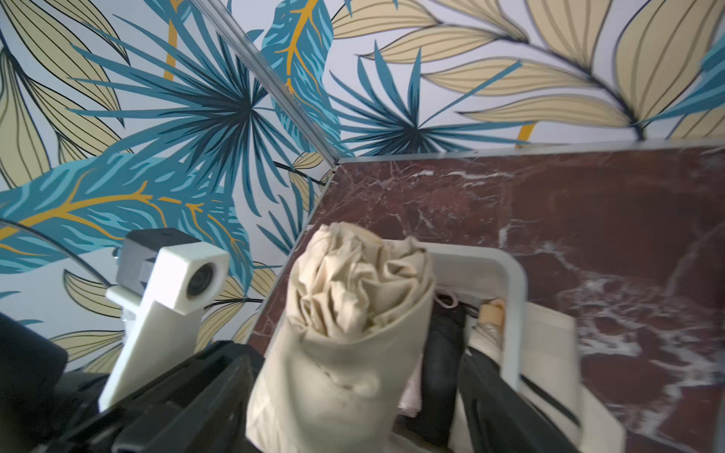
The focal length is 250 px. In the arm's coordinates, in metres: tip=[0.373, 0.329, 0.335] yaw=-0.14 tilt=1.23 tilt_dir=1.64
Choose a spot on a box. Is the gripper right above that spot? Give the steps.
Box: at (510, 282)
Spot straight below the gripper: (357, 368)
Error right in the image ≈ 0.069 m
Error up in the image ≈ 0.093 m
Image right, in the arm's axes = (cos(yaw), sin(yaw)) = (cos(-0.14), sin(-0.14)) = (0.990, -0.140)
Image up, in the arm's axes = (-sin(yaw), cos(yaw)) = (0.140, 0.990)
Move = error right × image right + error up × image up = 0.069 × (0.990, -0.140) + 0.093 × (0.140, 0.990) = (0.081, 0.082) m
Goal = tip + move = (0.373, 0.329) + (0.081, 0.082) = (0.454, 0.411) m
Distance to move = √(0.081² + 0.082²) = 0.115 m
Lined up (within 0.02 m)? 0.115 ≥ 0.02, so no
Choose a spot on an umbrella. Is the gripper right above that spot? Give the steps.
Umbrella: at (354, 333)
Spot straight below the gripper: (357, 368)
Error right in the image ≈ 0.006 m
Error up in the image ≈ 0.007 m
Image right, in the arm's axes = (cos(yaw), sin(yaw)) = (cos(-0.14), sin(-0.14)) = (0.990, -0.140)
Image up, in the arm's axes = (-sin(yaw), cos(yaw)) = (0.140, 0.990)
Move = error right × image right + error up × image up = 0.006 × (0.990, -0.140) + 0.007 × (0.140, 0.990) = (0.007, 0.006) m
Goal = tip + move = (0.373, 0.329) + (0.007, 0.006) = (0.380, 0.335) m
Distance to move = √(0.007² + 0.006²) = 0.009 m
Lined up (within 0.02 m)? 0.009 < 0.02, so yes
